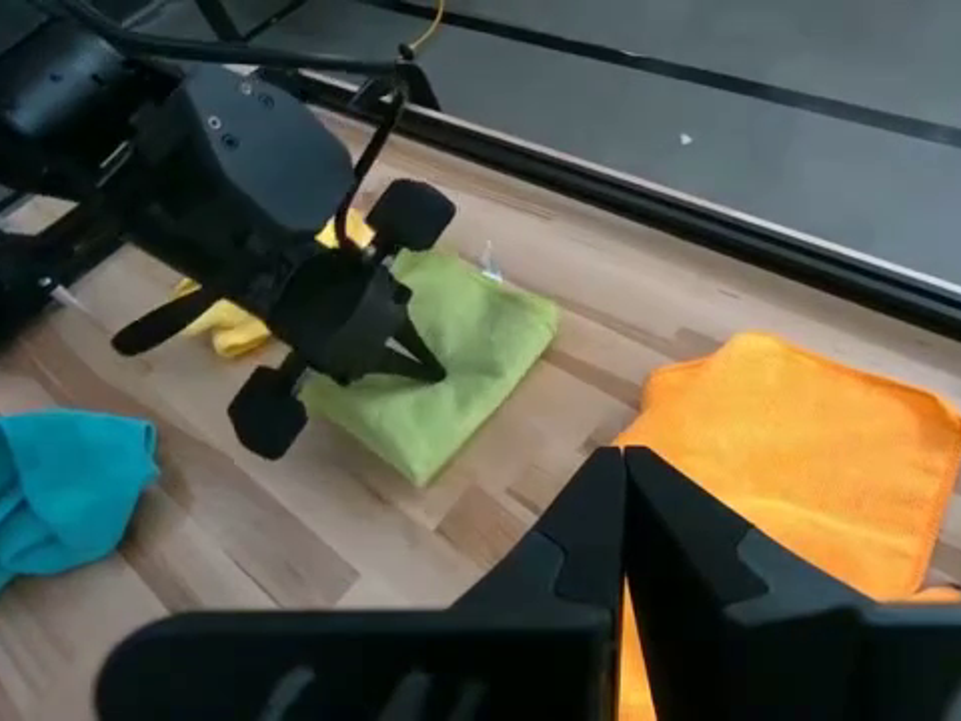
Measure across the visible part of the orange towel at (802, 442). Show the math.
Actual size ≈ 17.2 cm
Opposite edges: (664, 369), (941, 516)
Size in the image = √((941 − 664)² + (516 − 369)²) = 314 px
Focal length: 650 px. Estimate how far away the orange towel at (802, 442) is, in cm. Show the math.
Distance = focal length × actual size ÷ size in the image = 650 × 17.2 ÷ 314 = 35.6 cm
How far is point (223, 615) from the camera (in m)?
0.04
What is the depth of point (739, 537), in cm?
7.3
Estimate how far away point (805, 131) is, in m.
1.87
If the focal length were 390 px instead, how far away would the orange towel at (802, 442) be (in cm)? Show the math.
Distance = focal length × actual size ÷ size in the image = 390 × 17.2 ÷ 314 = 21.4 cm
